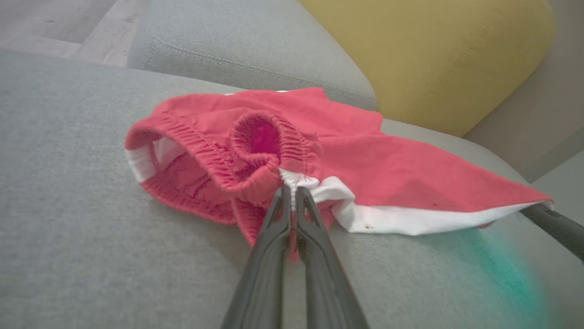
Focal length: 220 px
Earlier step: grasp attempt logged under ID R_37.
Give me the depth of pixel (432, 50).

510 mm

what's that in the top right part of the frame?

It's a yellow pillow.

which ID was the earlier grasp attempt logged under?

It was logged under R_37.

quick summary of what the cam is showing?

A gripper is at a crumpled red and white piece of fabric with ribbed edges on a grey sofa-like surface, with a yellow pillow behind it.

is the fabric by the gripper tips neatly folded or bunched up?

It's bunched up.

